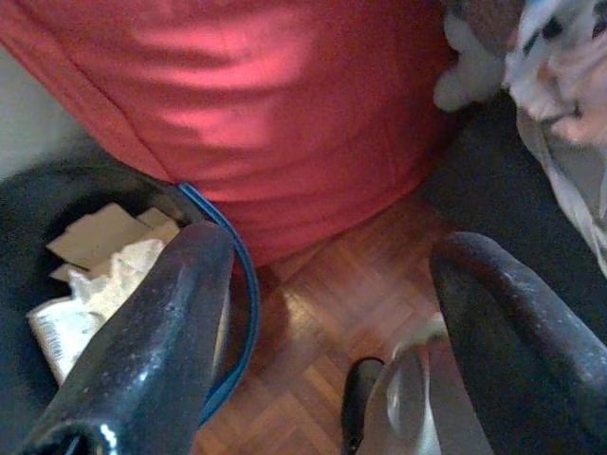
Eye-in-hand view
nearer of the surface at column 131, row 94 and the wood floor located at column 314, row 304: surface at column 131, row 94
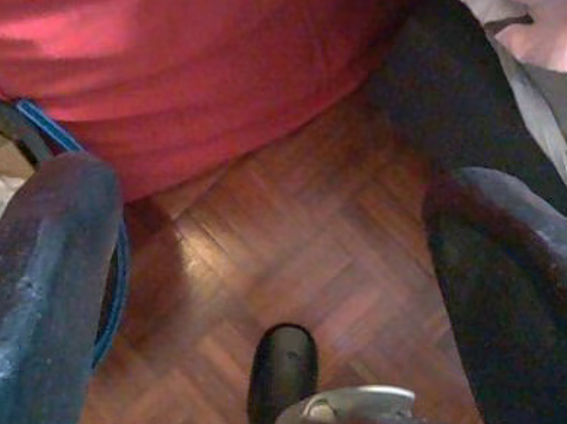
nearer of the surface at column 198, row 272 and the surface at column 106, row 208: surface at column 106, row 208
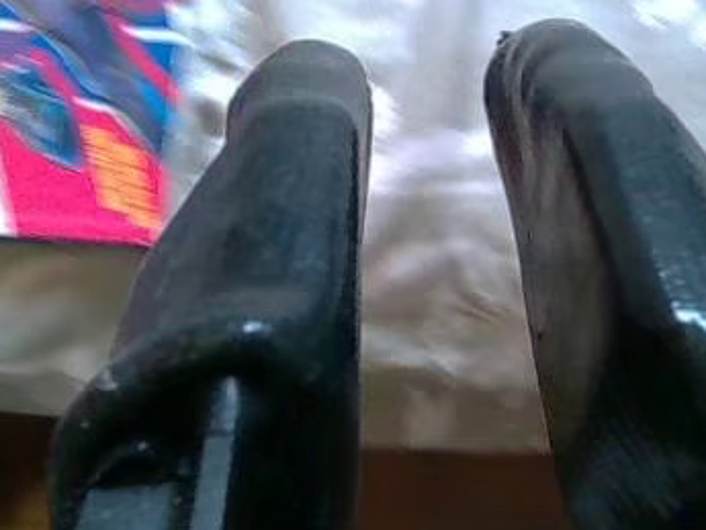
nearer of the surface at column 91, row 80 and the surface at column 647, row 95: surface at column 647, row 95
